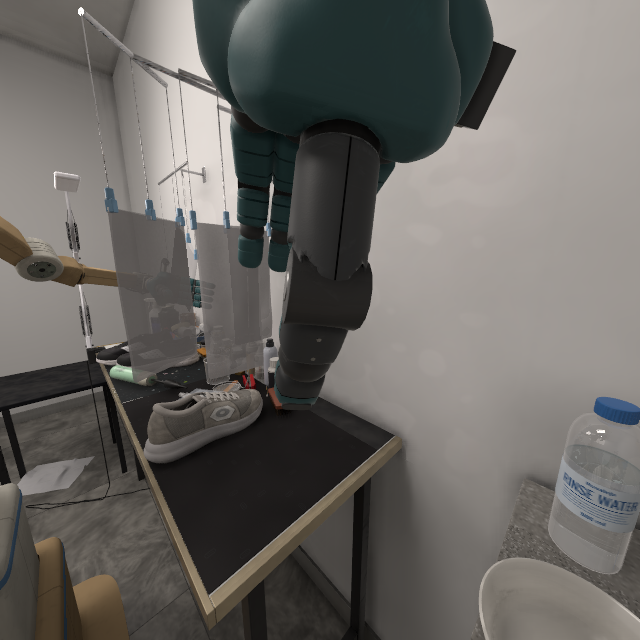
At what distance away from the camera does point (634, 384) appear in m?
0.339

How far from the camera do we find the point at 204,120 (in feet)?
3.489

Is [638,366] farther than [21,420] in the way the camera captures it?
No

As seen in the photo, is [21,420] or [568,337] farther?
[21,420]

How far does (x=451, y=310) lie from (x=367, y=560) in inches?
30.05

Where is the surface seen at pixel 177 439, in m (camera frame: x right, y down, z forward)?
(-0.291, 0.244, 0.537)

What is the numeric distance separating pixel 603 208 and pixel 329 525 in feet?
3.360

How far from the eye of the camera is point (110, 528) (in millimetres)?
1163

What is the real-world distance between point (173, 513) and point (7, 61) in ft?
9.535

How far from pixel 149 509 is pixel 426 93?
1.742m

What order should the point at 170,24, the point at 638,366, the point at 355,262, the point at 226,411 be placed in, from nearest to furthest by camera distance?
1. the point at 355,262
2. the point at 638,366
3. the point at 226,411
4. the point at 170,24

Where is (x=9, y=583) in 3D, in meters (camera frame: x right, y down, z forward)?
(-0.508, 0.431, 0.430)

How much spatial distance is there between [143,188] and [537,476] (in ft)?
8.045

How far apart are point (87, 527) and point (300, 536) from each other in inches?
55.07

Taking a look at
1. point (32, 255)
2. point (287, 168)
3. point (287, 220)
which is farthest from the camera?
point (32, 255)

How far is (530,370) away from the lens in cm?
41.5

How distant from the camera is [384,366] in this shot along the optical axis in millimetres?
612

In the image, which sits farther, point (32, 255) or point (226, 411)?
point (32, 255)

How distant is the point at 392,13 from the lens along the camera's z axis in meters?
0.075

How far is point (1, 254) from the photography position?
682 mm

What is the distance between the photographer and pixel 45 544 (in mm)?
643

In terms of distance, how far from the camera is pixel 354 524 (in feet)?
2.190

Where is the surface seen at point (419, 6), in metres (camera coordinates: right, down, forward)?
(0.028, -0.089, 0.075)
